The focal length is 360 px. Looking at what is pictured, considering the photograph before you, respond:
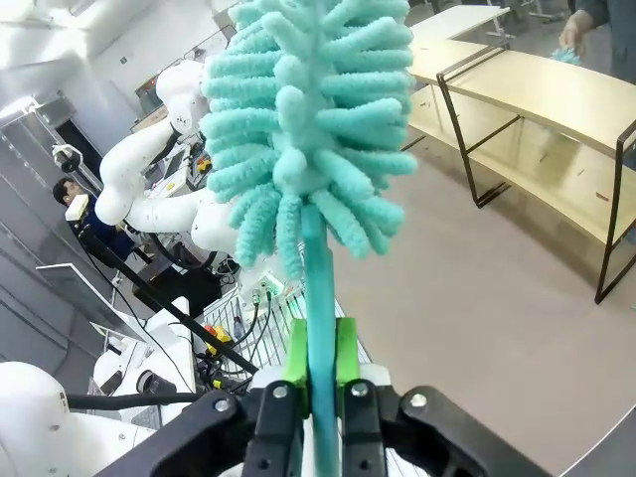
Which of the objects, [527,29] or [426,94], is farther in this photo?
[527,29]

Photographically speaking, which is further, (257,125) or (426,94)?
(426,94)

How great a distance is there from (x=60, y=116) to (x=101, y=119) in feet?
2.65

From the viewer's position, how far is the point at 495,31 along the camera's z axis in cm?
294.8

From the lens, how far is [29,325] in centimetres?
254.6

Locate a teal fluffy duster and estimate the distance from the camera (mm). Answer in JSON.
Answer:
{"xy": [309, 119], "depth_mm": 98}

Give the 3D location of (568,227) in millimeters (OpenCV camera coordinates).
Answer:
(555, -43, 659)

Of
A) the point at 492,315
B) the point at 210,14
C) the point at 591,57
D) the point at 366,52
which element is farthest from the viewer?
the point at 210,14

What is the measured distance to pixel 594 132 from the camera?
0.36 m

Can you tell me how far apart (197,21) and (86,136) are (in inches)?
107.41

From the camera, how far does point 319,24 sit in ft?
0.32

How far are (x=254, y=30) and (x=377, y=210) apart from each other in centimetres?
7.2

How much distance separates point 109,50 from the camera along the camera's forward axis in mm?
4611

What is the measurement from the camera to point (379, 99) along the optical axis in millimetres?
99

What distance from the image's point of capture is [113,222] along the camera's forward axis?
3.269 ft

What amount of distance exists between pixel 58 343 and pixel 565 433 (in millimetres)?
3861

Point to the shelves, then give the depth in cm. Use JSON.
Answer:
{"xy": [537, 94], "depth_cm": 46.7}

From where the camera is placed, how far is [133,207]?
1.03m

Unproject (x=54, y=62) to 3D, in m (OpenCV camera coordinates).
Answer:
(-3.256, -2.274, 3.140)
